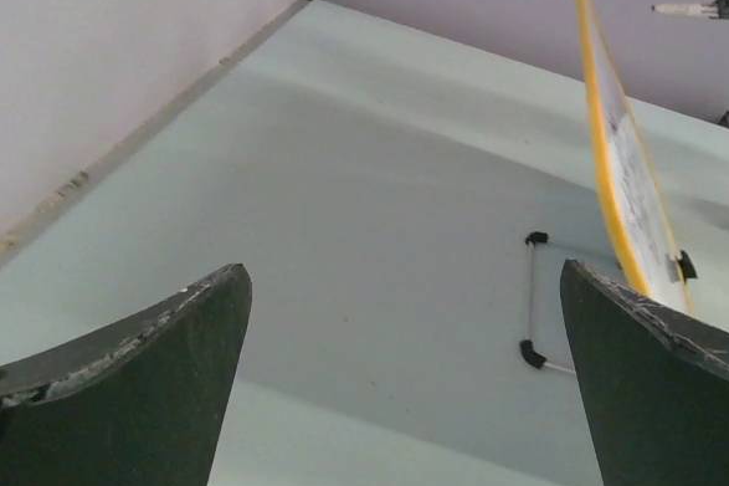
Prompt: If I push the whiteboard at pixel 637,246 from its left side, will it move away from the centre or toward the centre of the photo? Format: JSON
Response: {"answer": "away from the centre"}

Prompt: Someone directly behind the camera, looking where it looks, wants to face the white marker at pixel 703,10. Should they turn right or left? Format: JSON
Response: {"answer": "right"}

